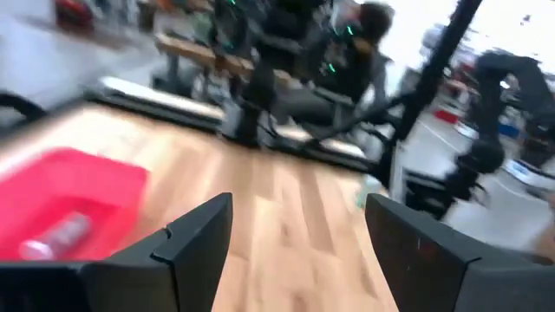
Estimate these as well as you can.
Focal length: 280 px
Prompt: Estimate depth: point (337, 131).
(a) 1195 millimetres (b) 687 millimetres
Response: b

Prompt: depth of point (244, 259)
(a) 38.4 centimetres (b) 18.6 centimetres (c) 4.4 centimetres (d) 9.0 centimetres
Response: a

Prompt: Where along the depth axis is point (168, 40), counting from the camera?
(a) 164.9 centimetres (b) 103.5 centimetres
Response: a

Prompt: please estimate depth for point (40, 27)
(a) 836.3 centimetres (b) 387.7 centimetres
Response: b

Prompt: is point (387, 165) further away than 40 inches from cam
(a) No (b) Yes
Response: a

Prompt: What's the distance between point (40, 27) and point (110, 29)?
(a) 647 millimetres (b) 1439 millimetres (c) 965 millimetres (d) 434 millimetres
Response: c

